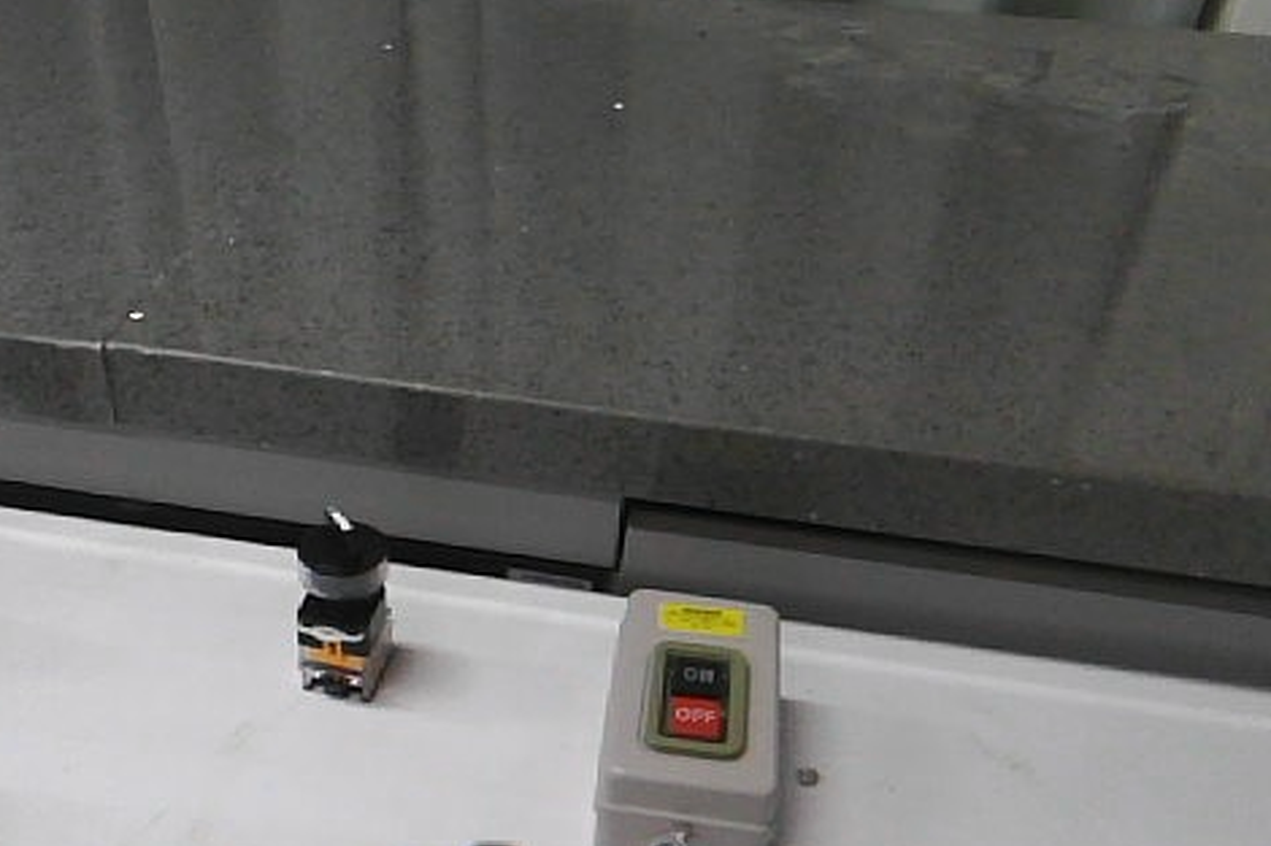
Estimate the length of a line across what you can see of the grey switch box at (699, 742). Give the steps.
True span ≈ 5.7 cm
Edge pixels: (603, 729), (777, 753)
Span in the image = √((777 - 603)² + (753 - 729)²) = 176 px
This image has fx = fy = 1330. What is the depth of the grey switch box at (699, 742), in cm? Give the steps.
Distance = focal length · true span / span in the image = 1330 · 5.7 / 176 = 43.1 cm
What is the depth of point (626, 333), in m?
0.57
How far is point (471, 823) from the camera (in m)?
0.48
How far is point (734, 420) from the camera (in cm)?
51.4
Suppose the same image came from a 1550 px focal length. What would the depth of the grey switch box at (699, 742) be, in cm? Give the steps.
Distance = focal length · true span / span in the image = 1550 · 5.7 / 176 = 50.2 cm
